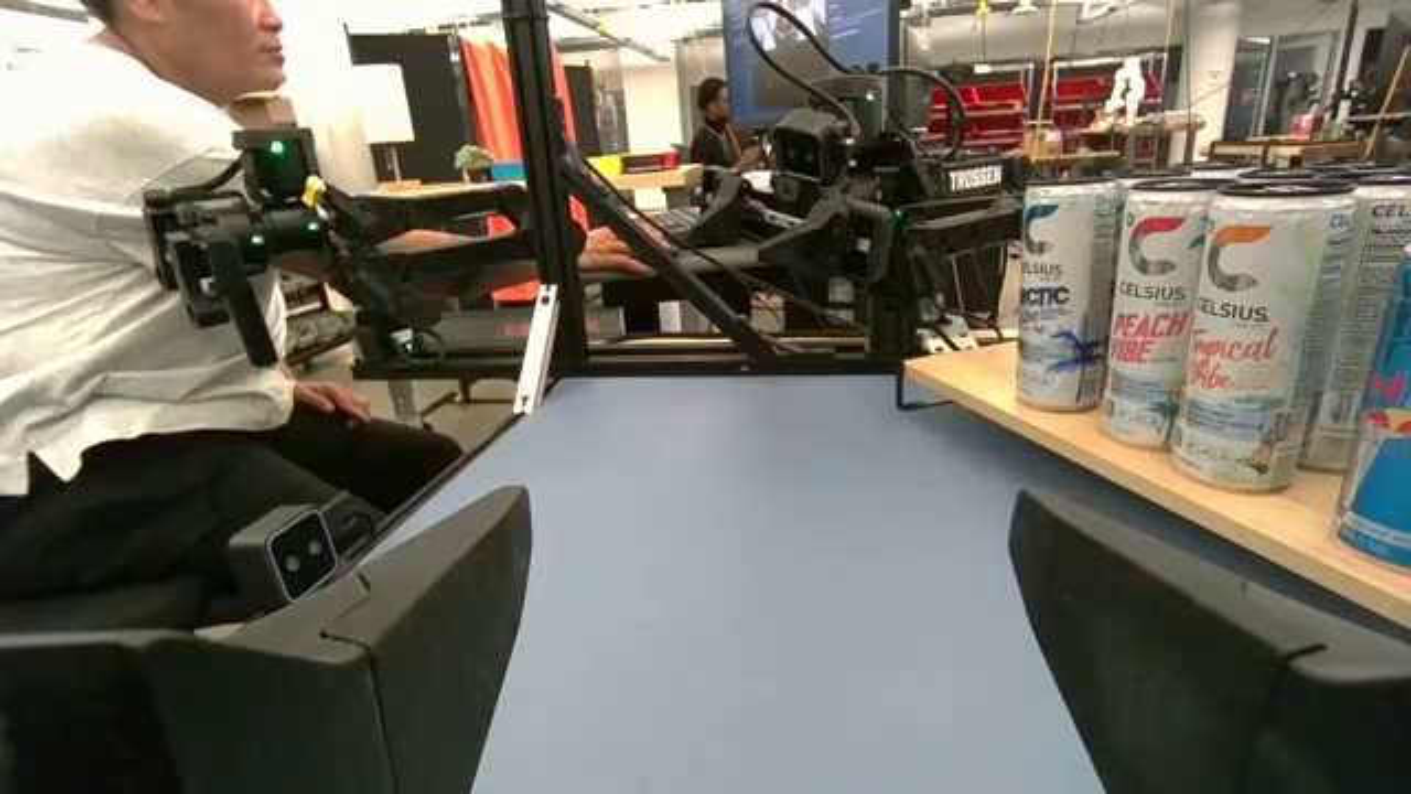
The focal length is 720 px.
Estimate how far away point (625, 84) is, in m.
4.307
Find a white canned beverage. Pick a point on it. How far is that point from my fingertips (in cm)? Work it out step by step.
Where the fingertips would meet: at (786, 523), depth ≈ 10.9 cm
White canned beverage: at (1070, 208), depth ≈ 47.1 cm
Forward = object depth - fingertip depth = 47.1 - 10.9 = 36.2 cm
Right of the fingertips ≈ 22.3 cm
Down from the fingertips ≈ -14.7 cm
Total distance = √(forward² + right² + down²) = √(36.2² + 22.3² + (-14.7)²) = 45.0 cm
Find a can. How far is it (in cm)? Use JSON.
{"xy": [1282, 221], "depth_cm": 33.2}
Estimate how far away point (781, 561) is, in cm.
47.2
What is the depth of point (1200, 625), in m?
0.070
